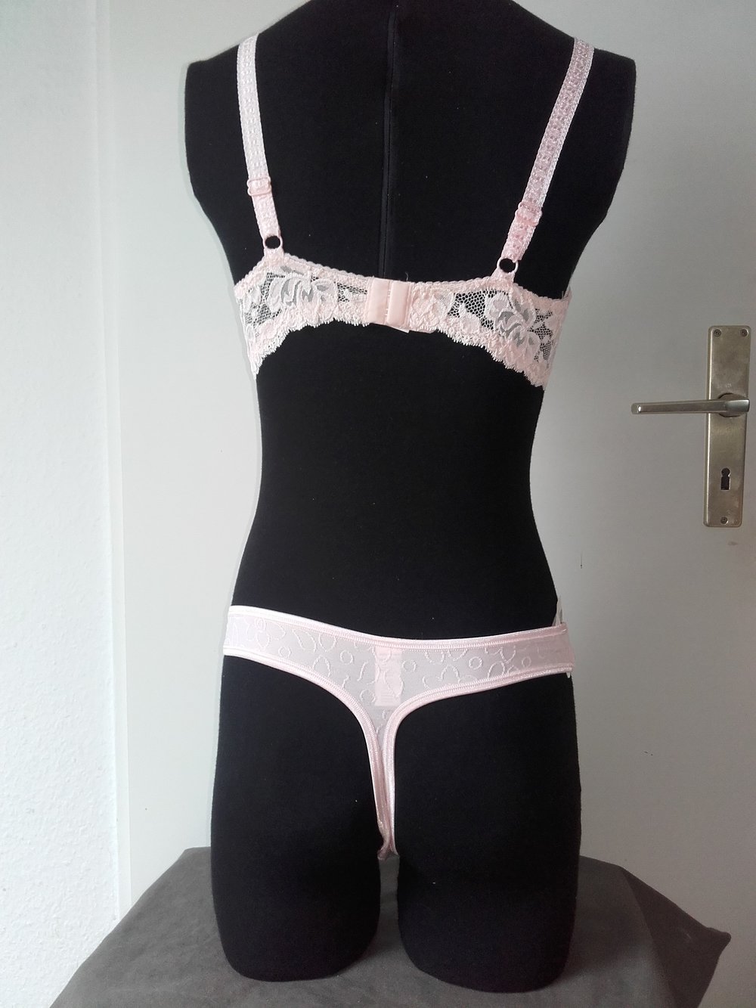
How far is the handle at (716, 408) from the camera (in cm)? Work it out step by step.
Edge pixels: (711, 327), (707, 527)
Actual span ≈ 21.4 cm
Span in pixels = √((711 − 707)² + (527 − 327)²) = 200 px
Focal length ≈ 900 px
Distance = focal length × actual span ÷ span in pixels = 900 × 21.4 ÷ 200 = 96.3 cm
